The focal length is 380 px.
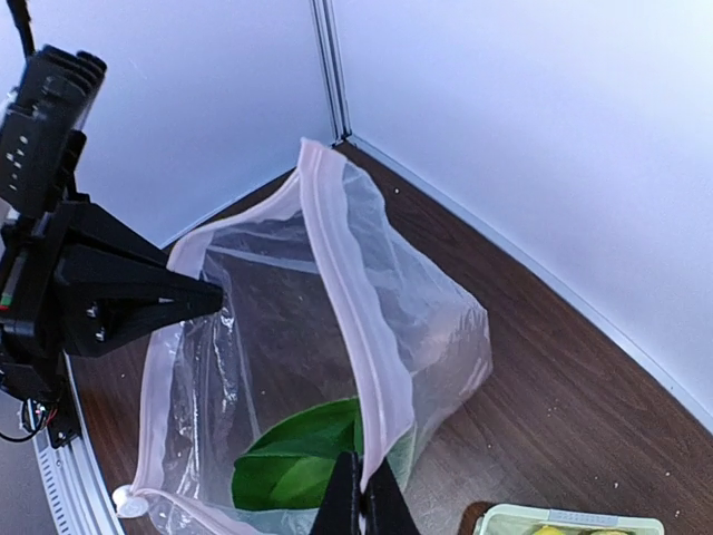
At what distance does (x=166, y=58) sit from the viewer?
0.500 meters

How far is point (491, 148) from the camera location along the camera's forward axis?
0.519m

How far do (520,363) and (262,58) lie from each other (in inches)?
26.34

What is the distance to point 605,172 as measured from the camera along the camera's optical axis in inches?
14.90

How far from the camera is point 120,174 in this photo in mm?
562

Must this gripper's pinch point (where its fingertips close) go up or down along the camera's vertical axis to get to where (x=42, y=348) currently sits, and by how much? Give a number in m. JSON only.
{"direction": "up", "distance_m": 0.023}

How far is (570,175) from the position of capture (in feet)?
1.397

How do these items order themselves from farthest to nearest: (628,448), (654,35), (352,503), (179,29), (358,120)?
(358,120) → (179,29) → (628,448) → (654,35) → (352,503)

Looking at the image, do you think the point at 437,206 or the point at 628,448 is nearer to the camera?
the point at 628,448

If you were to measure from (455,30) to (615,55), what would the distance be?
8.94 inches

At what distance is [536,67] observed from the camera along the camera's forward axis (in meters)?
0.378

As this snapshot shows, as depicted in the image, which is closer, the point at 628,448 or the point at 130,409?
the point at 628,448

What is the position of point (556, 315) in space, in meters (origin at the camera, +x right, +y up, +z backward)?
(0.280, -0.074, -0.493)

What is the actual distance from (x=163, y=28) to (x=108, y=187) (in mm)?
290

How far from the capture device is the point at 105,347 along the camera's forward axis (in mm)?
153

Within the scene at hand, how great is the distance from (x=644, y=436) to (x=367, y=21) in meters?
0.768

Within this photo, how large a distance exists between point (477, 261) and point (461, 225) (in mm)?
76

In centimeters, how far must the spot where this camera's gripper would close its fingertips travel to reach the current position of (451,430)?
37.3

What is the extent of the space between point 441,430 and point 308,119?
2.162ft

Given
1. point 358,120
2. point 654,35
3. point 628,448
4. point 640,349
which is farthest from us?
point 358,120

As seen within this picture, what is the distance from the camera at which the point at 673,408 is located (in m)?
0.379

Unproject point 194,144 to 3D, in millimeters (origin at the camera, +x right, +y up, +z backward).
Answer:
(-312, 224, -633)

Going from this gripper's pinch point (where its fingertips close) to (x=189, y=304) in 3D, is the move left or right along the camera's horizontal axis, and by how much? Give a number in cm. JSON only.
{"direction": "left", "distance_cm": 8.2}

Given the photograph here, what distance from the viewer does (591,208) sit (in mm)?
425

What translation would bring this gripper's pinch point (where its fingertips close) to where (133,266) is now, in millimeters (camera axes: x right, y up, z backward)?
(-99, 54, -49)

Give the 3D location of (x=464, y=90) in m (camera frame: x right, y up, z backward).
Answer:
(0.147, 0.251, -0.494)
